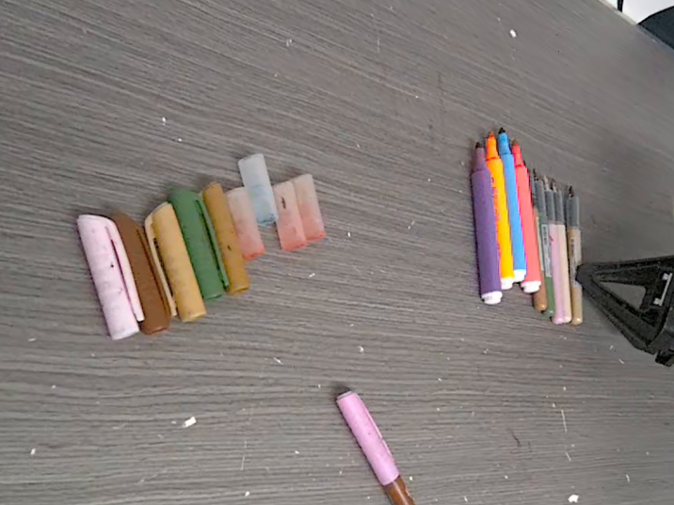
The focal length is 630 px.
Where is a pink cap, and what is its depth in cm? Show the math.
Location: (351, 404)
Endpoints: (344, 392), (392, 481)
Size in the image = sqrt((392 - 344)^2 + (481 - 392)^2) = 101 px
Real size ≈ 5.8 cm
Distance = focal length * real size / size in the image = 630 * 5.8 / 101 = 36.2 cm
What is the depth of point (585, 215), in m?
0.597
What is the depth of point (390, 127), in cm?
45.8
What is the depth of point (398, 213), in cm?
44.6
